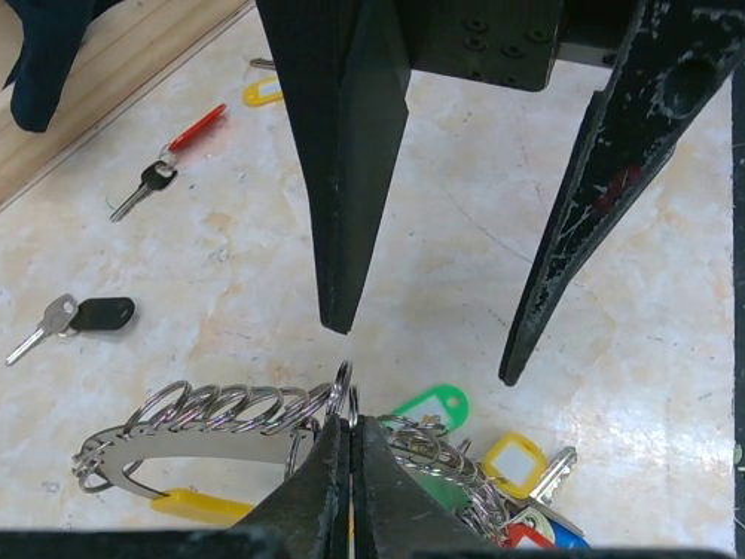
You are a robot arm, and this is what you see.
Suppose a check flags an error unless the small key at x=159, y=174 sits left of the gripper from the camera's view. Would the check pass? Return JSON.
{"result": "yes"}
If a vertical line through the gripper splits the frame and I delete the piece lacking the small key at x=159, y=174, is it the left or right piece that gets deleted? Return JSON.
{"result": "right"}
